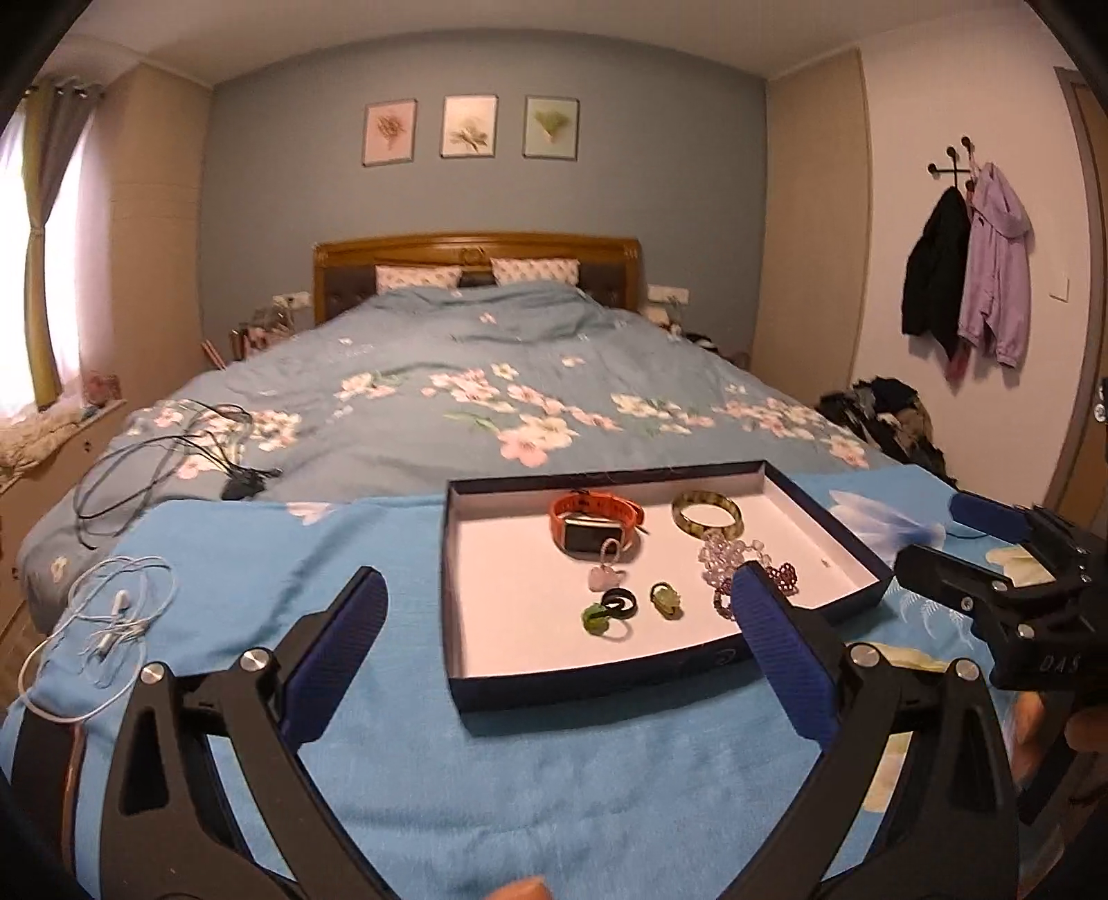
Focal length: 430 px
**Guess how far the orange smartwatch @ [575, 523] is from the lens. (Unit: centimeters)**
29.4 cm

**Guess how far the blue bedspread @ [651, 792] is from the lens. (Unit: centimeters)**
14.1 cm

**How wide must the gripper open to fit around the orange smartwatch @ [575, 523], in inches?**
2.5 in

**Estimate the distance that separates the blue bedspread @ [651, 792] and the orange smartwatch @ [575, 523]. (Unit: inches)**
7.3 in

